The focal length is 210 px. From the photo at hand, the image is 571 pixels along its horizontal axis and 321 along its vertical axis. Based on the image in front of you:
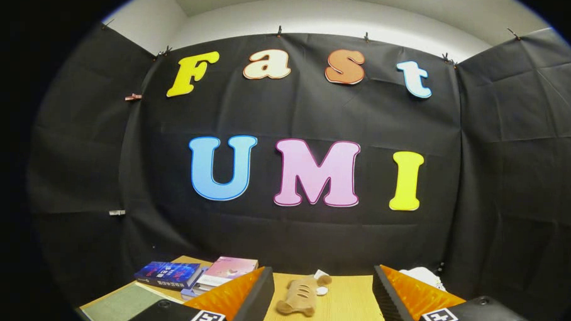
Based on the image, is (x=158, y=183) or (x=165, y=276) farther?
(x=158, y=183)

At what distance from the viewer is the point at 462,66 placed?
0.844 meters

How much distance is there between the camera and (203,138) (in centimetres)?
88.7

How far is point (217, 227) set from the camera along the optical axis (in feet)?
2.754

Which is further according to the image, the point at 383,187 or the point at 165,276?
the point at 383,187

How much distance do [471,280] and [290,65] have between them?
149.6 cm

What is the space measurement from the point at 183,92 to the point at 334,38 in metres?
0.843

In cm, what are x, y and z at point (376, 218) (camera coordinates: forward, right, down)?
(76.5, 37.4, 27.4)

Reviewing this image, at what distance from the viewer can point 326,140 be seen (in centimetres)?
83.1

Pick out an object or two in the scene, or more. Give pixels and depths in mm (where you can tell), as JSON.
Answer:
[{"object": "green mat", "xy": [121, 306]}, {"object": "tan plush toy", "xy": [300, 295], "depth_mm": 463}]

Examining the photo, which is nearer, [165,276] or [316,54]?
[165,276]

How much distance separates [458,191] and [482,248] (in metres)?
0.376

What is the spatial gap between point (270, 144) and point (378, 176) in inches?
18.71

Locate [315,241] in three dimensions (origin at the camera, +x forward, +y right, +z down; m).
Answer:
(0.771, 0.112, 0.376)

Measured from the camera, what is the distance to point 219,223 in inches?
33.07

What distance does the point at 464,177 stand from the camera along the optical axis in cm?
75.8

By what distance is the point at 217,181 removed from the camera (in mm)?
856

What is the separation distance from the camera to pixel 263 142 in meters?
0.853
